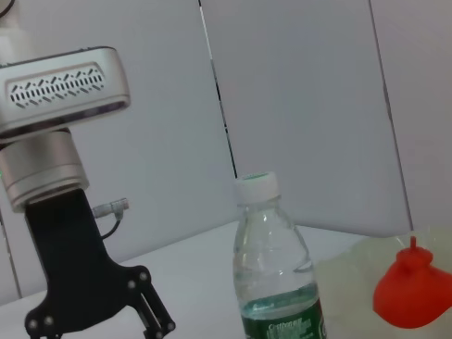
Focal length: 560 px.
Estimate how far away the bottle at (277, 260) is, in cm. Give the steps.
Real size ≈ 5.6 cm
Edges: (232, 269), (309, 254)
Apparent size = sqrt((309 - 232)^2 + (269 - 254)^2) = 78 px
Depth = focal length * real size / apparent size = 560 * 5.6 / 78 = 40.2 cm
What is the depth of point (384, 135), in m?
0.74
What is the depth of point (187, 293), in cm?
71.6
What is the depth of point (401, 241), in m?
0.59
